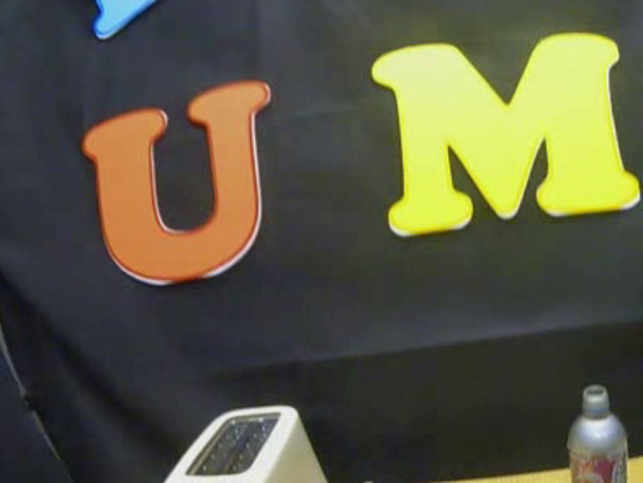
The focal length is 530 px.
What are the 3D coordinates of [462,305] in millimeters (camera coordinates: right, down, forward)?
(193, 100, 698)

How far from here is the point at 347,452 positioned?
29.57 inches

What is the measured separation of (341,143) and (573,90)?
12.79 inches

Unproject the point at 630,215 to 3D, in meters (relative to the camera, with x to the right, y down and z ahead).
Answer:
(0.422, -0.054, 0.637)

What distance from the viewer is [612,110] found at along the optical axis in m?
0.630

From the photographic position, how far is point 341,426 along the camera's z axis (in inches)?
29.45

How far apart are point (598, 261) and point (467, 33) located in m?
0.415

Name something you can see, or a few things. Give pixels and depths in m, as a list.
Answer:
- metal bottle (598, 462): 0.423 m

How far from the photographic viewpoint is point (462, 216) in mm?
685

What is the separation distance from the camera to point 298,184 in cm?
71.9

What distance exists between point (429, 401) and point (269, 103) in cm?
53.4

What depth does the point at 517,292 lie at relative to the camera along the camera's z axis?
0.681 m

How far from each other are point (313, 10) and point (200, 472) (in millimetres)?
675

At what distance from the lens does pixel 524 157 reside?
0.659m

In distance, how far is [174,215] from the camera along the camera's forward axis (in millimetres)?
760
